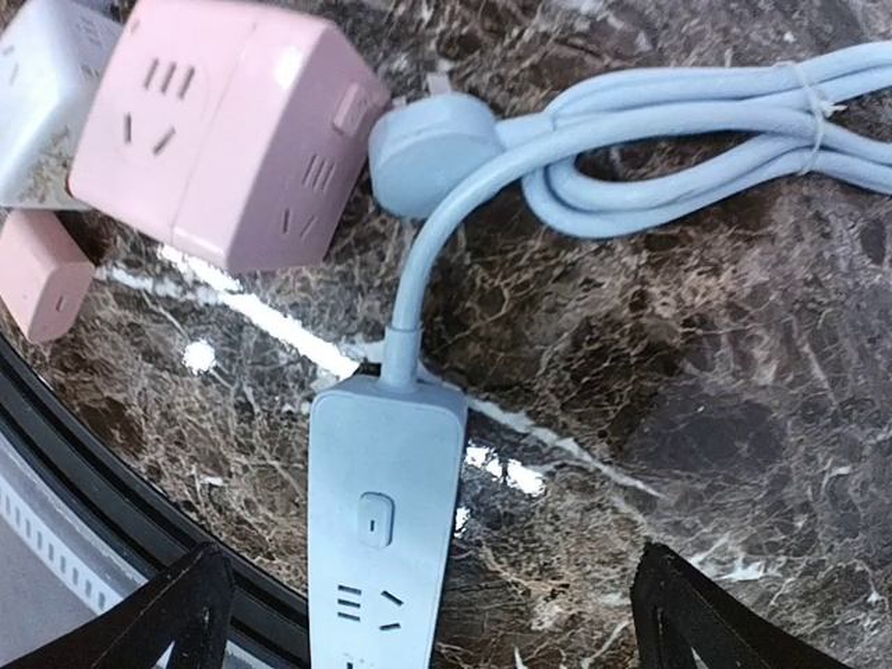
Q1. Considering only the adapter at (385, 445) and the plug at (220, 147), is the plug in the foreground or the background?
A1. the foreground

Q2. Starting at the middle of the photo, does the path to the plug head away from or towards the left border?
A2. towards

Q3. To swap the places of the plug and the adapter, which way in the image must the plug move, right or left?
A3. right

Q4. To stretch a string straight from the camera to one object, which needs the shorter string, the adapter or the plug?
A4. the plug

Q5. Turn the image a quarter turn counterclockwise. Which of the adapter or the plug would then be further left?
A5. the plug

